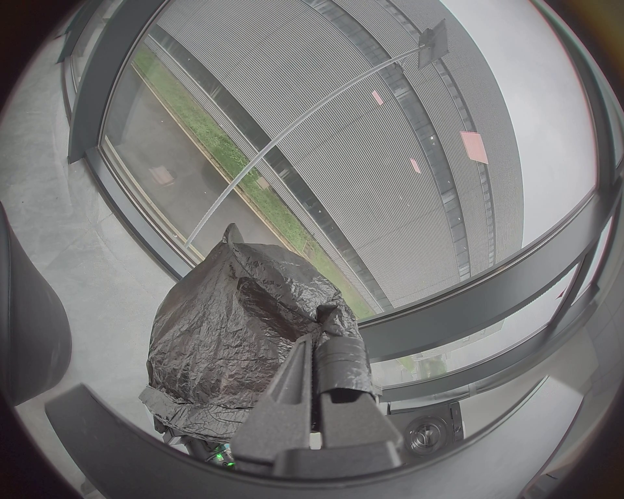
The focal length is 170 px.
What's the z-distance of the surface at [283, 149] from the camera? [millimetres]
Around 378 mm.

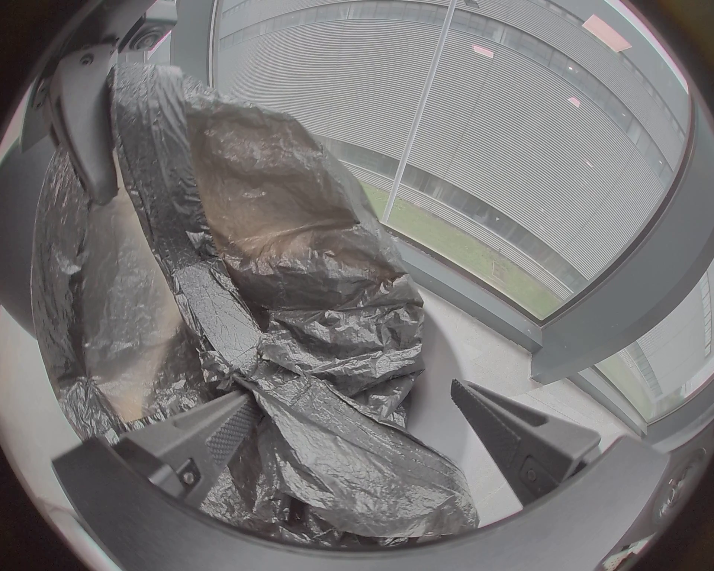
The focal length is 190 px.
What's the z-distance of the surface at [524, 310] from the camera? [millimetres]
Around 424 mm.

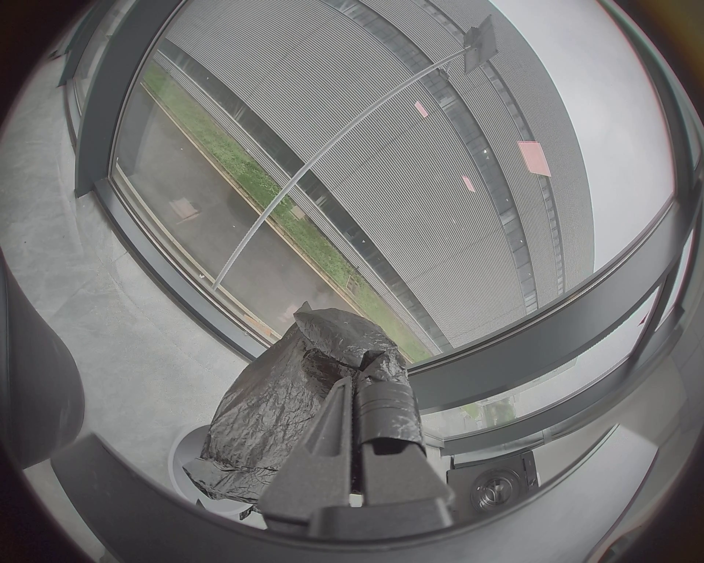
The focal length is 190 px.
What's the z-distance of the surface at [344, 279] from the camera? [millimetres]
Around 494 mm.

